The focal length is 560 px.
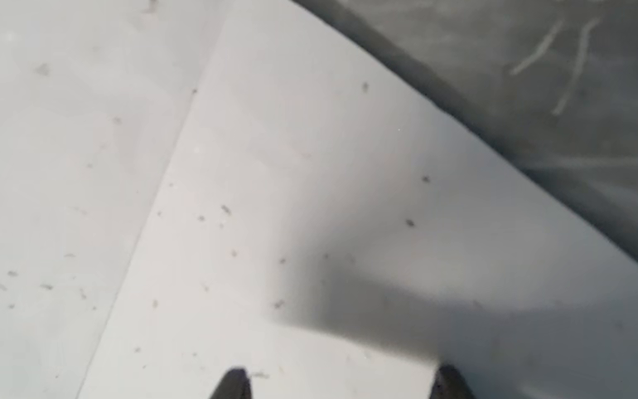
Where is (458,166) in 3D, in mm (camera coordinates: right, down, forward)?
(22, -5, 86)

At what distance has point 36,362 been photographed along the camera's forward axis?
0.486ft

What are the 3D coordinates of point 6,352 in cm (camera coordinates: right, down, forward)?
(-7.3, 3.2, 14.4)

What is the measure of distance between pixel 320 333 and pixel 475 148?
0.049m

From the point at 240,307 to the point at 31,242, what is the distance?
0.046 m

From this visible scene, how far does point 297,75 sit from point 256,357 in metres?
0.060

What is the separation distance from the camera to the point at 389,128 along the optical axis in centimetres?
8.9

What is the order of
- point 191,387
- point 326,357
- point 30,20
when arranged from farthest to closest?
point 191,387 → point 326,357 → point 30,20

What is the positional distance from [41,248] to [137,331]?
0.096 feet

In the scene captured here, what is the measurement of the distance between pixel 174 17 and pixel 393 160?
0.046m

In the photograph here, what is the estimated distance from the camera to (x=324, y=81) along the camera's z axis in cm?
9.1

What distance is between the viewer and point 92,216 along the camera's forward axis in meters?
0.122

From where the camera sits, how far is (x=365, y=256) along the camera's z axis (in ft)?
0.333

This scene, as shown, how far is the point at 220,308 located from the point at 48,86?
5.5 centimetres

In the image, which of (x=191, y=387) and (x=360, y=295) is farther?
(x=191, y=387)

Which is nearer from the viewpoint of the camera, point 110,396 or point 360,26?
point 360,26

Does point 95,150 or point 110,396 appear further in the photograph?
point 110,396

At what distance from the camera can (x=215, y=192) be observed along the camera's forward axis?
0.371 ft

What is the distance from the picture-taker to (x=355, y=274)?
104 mm

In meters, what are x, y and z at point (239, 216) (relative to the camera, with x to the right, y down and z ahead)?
(-0.016, 0.002, 0.113)

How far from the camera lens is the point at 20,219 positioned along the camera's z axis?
0.120 metres

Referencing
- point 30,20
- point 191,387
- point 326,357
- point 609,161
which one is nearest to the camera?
point 609,161

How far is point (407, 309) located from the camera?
0.102 m
